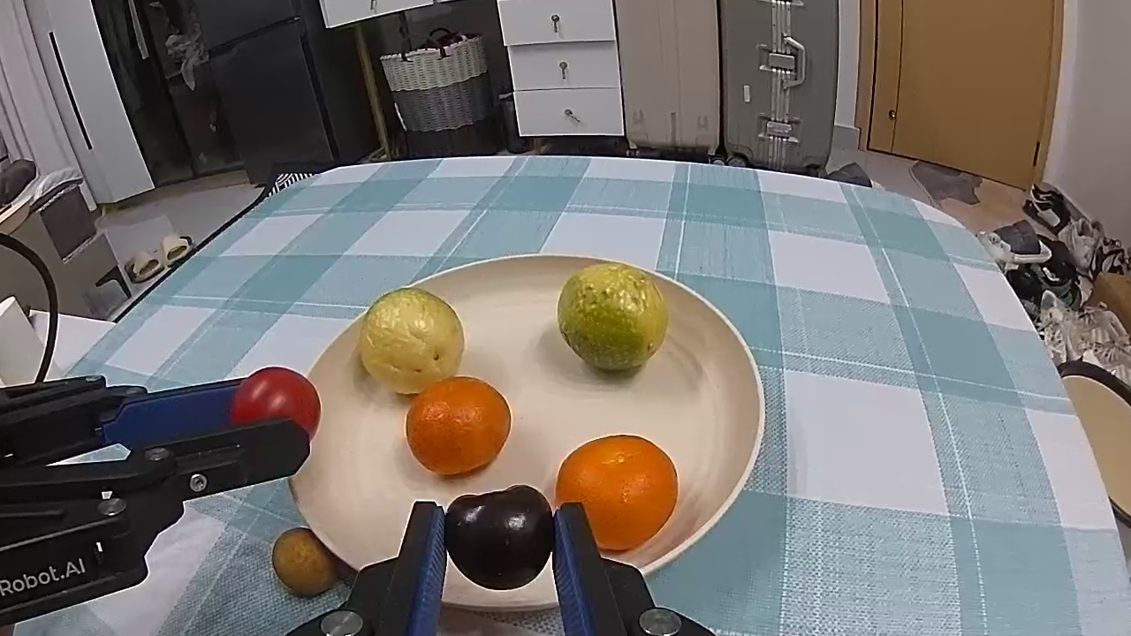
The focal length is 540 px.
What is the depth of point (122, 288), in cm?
154.0
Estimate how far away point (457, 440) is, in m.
0.198
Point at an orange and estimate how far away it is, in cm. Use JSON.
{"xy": [620, 478], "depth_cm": 16.9}
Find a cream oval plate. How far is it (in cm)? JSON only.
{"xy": [699, 402], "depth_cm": 22.6}
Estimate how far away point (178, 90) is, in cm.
258.0
